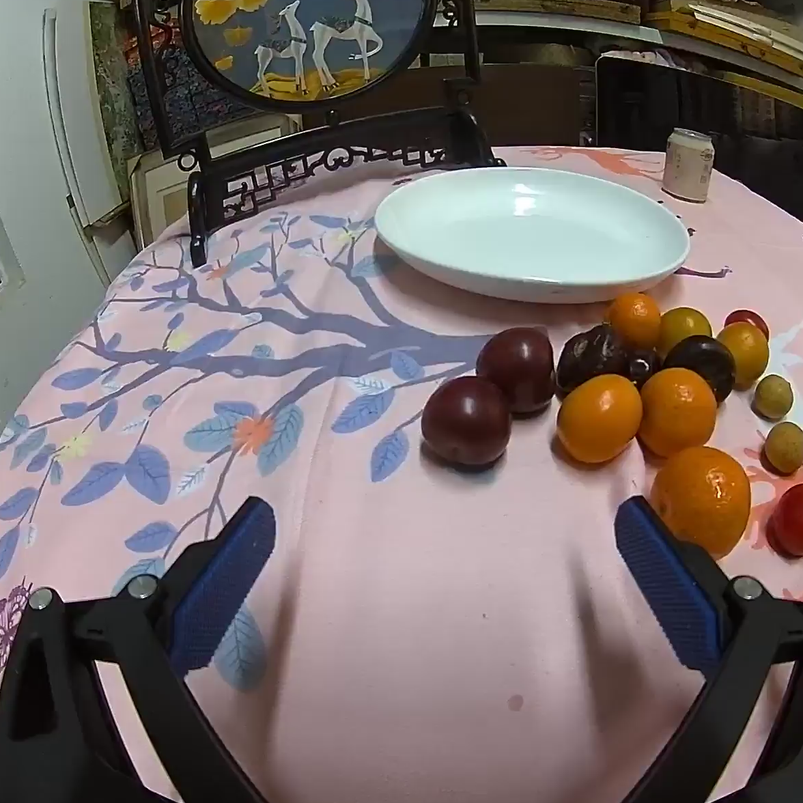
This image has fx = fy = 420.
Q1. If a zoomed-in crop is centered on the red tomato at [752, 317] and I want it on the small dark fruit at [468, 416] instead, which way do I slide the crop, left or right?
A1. left

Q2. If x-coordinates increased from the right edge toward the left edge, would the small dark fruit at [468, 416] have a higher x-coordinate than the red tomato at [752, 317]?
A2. yes

